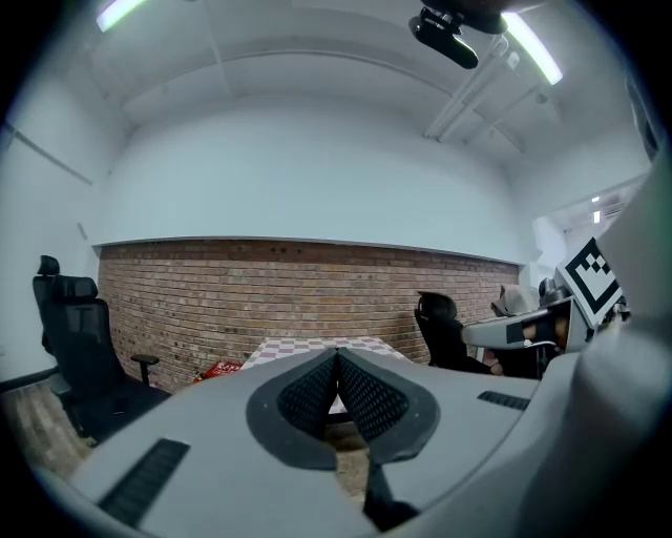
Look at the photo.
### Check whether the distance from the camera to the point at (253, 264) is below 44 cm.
no

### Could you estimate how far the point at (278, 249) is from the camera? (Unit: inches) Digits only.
42.4

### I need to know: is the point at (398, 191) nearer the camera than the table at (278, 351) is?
no

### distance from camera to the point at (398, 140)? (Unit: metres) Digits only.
1.213

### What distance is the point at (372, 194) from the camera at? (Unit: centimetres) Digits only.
109.1

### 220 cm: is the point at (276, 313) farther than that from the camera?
no

